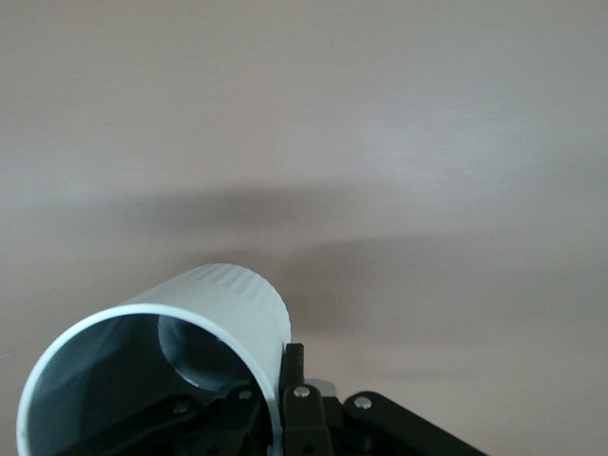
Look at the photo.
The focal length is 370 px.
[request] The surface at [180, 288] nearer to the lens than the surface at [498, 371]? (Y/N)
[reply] Y
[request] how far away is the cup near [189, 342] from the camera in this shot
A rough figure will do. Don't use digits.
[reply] twenty-one centimetres
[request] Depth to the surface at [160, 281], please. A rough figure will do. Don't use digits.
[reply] twenty-eight centimetres
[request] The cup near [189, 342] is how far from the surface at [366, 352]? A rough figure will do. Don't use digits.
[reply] thirteen centimetres
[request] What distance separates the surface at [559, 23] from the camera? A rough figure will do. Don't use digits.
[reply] twenty-four centimetres
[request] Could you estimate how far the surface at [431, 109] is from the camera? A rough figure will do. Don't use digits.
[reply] twenty-five centimetres
